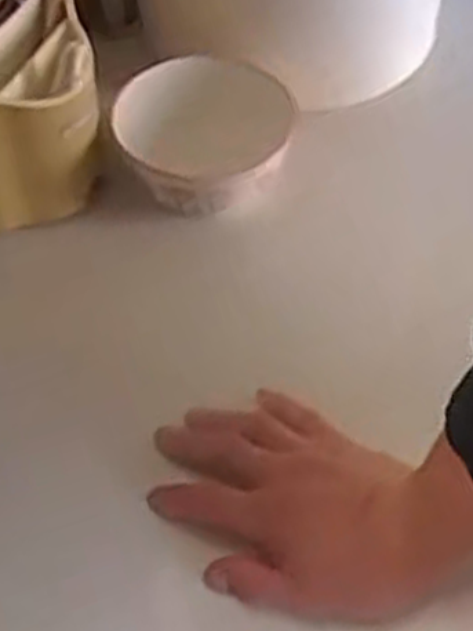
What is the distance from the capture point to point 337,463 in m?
0.640

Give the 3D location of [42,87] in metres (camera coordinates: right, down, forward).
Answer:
(-0.119, -0.139, 0.670)

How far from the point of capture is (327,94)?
0.816 meters

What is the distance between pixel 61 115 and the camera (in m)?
0.687

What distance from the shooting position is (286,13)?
0.770 m

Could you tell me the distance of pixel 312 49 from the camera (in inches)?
31.29

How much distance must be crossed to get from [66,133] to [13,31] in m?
0.072

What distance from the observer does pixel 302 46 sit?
2.600ft

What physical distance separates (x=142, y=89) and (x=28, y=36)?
0.082 metres

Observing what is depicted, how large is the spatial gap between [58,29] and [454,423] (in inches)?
13.69

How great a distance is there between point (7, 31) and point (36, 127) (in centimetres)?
6.3

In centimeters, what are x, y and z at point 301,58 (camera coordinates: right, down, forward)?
(4.8, -19.0, 80.0)

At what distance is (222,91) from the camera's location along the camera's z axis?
738 millimetres

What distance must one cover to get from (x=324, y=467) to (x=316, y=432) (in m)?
0.026

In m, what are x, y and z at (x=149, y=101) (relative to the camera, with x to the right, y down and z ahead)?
(-0.058, -0.142, 0.726)

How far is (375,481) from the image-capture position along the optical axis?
62.8cm

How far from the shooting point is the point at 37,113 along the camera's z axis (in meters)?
0.672

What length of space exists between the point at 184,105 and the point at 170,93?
0.041 ft
